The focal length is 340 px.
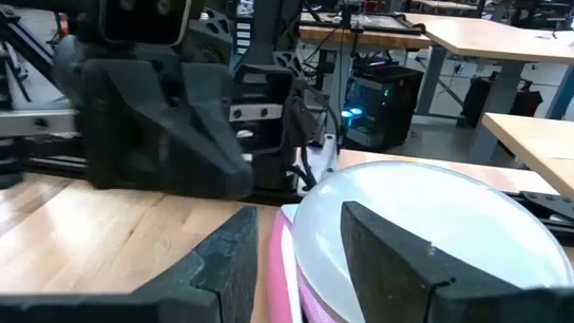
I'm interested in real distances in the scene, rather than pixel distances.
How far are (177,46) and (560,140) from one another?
2.507ft

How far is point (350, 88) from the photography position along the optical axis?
1.922 meters

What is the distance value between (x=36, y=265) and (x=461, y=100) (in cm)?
279.7

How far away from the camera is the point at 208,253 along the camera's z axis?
71 mm

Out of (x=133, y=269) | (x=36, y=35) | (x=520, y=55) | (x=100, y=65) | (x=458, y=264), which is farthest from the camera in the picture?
(x=520, y=55)

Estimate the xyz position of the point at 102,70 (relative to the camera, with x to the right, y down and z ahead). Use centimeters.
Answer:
(-7.1, -3.5, 12.8)

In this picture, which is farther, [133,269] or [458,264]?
[133,269]

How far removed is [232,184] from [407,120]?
208.6 cm

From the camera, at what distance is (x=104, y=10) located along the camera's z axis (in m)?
0.149

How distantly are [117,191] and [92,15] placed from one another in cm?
28.2

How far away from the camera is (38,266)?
0.933ft

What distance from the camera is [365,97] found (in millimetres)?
1881

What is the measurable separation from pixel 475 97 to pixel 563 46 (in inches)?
25.05

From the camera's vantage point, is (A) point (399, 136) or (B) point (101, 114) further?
(A) point (399, 136)

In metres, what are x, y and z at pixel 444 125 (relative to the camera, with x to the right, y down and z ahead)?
(1.067, -0.246, 2.368)

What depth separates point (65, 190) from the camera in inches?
15.02

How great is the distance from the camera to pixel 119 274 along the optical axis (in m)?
0.288

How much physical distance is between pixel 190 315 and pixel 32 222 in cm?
38.1

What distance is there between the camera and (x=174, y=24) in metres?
0.167

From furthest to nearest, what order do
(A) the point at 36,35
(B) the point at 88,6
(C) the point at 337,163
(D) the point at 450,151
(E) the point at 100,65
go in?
(D) the point at 450,151
(C) the point at 337,163
(A) the point at 36,35
(B) the point at 88,6
(E) the point at 100,65

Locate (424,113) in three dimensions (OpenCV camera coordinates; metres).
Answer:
(0.974, -0.339, 2.474)

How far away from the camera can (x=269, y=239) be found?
350 mm

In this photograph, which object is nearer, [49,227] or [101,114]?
[101,114]
